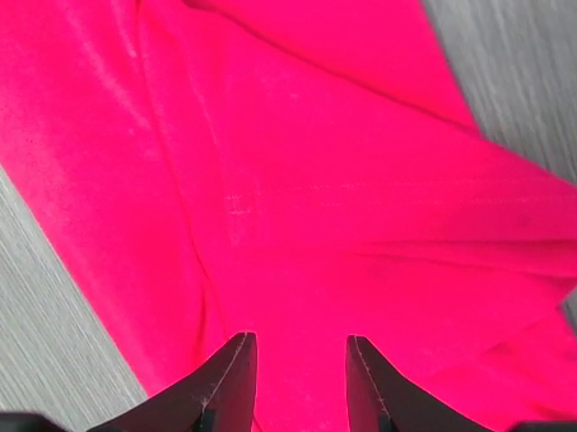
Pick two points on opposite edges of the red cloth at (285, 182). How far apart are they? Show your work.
Real size ~ 18.6 cm
Edge pixels: (93, 306), (451, 76)
Apparent size = sqrt((451 - 93)**2 + (306 - 76)**2) = 426 px
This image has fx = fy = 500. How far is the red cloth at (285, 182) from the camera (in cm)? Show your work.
Distance = focal length * real size / apparent size = 500 * 18.6 / 426 = 21.8 cm
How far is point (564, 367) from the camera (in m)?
0.209
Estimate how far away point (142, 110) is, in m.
0.210
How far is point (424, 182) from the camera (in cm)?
19.4
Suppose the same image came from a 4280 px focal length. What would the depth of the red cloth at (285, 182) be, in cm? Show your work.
Distance = focal length * real size / apparent size = 4280 * 18.6 / 426 = 186.9 cm
